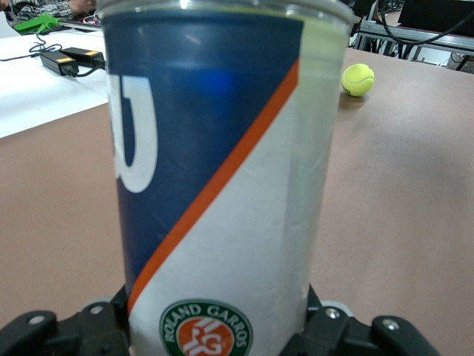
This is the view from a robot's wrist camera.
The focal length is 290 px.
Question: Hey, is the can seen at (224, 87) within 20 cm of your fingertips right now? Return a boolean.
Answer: true

